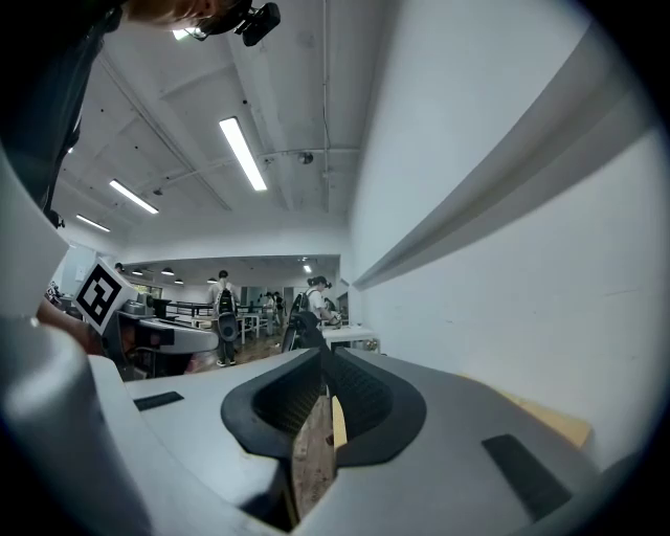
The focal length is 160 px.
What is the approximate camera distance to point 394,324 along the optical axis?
1.402 m

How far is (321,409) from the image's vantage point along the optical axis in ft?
4.249

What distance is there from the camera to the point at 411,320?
109.5cm

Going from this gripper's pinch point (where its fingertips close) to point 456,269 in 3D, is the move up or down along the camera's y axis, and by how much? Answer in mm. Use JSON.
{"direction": "up", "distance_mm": 48}

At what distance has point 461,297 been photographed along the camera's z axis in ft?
2.082

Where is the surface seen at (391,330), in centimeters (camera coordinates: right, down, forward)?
(55.5, 61.4, 147.0)

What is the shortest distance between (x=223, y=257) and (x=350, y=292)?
283.4 cm

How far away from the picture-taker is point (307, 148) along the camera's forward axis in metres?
1.892

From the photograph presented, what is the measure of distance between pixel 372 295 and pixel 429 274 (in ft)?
4.227

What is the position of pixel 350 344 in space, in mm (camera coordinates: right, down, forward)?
(285, 1450, 2830)

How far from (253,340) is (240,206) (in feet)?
11.953

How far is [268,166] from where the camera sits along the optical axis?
2249 mm

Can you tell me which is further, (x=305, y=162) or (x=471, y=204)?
(x=305, y=162)

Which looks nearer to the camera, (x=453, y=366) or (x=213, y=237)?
(x=453, y=366)

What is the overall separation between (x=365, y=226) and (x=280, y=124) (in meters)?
1.693

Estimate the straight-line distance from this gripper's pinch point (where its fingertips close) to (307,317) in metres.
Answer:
0.897

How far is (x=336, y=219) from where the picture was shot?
3355 mm

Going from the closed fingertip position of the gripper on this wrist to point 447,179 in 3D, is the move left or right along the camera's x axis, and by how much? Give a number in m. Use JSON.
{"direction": "right", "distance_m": 0.441}

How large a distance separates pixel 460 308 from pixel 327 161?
224.3 cm

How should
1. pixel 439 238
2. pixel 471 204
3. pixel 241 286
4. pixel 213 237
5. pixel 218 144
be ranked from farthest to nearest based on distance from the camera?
pixel 241 286
pixel 213 237
pixel 218 144
pixel 439 238
pixel 471 204

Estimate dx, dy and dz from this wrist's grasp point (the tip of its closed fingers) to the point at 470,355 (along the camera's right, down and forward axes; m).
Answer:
(0.615, 0.338, 0.424)

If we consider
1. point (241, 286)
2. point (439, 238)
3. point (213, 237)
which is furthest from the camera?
point (241, 286)

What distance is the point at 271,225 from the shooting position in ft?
10.746

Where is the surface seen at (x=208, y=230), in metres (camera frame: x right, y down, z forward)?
(-3.043, -0.910, 3.186)

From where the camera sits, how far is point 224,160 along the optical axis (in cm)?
203.1

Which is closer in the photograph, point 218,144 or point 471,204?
point 471,204

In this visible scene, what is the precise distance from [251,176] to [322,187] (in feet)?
4.349
